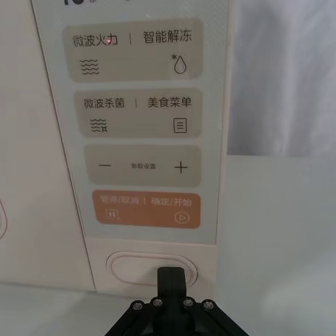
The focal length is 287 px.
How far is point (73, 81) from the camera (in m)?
0.127
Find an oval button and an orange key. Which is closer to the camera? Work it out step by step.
Oval button: pixel (131, 268), depth ≈ 17.9 cm
Orange key: pixel (146, 209), depth ≈ 15.5 cm
Comparison: 15.5 < 17.9
Closer: orange key
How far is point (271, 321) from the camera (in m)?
0.190
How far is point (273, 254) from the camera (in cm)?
24.2
